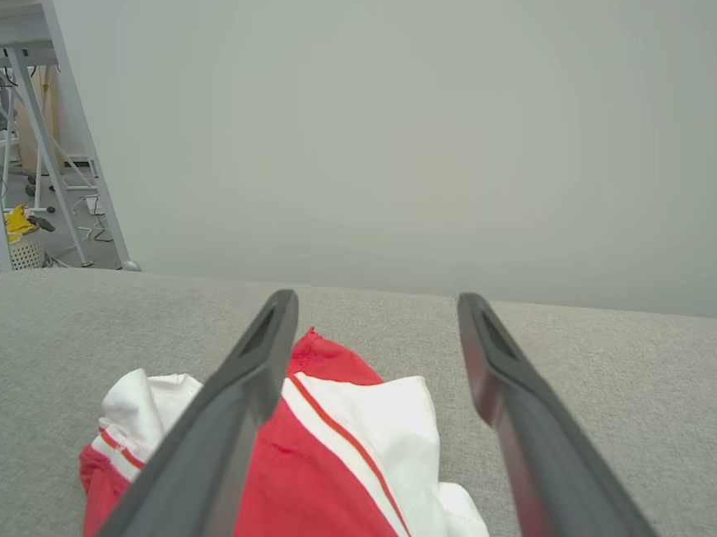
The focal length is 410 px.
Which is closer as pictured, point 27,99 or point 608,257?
point 608,257

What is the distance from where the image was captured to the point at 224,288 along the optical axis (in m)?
0.49

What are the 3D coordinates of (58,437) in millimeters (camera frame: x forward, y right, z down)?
(278, -209, 117)

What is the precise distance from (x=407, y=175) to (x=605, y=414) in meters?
0.42

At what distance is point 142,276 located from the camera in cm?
54.0

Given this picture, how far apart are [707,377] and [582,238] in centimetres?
29.5

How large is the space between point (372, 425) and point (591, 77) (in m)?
0.51

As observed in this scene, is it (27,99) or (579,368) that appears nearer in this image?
(579,368)

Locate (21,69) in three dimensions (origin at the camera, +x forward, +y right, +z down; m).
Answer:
(1.218, -1.045, -0.619)

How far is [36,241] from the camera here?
4.614ft

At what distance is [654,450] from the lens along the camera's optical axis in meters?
0.26

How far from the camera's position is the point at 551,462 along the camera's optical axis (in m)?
0.07

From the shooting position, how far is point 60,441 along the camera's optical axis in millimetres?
275

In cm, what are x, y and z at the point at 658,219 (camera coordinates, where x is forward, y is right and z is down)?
(54.0, 41.0, -6.6)

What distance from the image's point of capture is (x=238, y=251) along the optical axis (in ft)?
2.52

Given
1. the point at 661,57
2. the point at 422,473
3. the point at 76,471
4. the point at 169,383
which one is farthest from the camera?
the point at 661,57

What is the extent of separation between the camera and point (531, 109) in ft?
1.72

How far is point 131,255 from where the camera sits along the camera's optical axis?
85.9cm

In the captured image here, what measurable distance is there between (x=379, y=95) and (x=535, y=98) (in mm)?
207

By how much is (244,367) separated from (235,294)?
40.3cm

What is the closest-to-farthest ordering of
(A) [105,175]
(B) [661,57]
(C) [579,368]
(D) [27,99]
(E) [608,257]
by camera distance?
(C) [579,368], (B) [661,57], (E) [608,257], (A) [105,175], (D) [27,99]

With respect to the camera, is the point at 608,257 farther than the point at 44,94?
No

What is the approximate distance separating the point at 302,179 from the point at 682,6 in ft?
1.75
